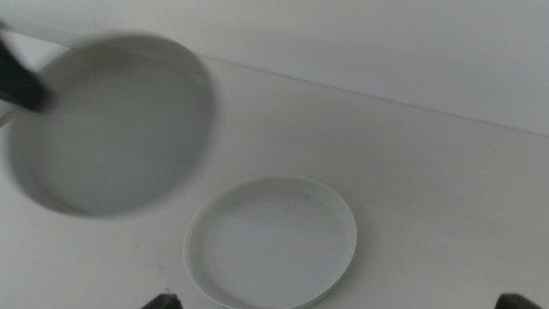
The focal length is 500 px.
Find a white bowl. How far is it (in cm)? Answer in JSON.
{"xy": [272, 244], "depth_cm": 55.3}
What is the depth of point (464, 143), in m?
0.639
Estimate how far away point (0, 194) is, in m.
0.634
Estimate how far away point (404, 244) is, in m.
0.548
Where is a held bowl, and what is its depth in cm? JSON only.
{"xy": [106, 123], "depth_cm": 43.1}
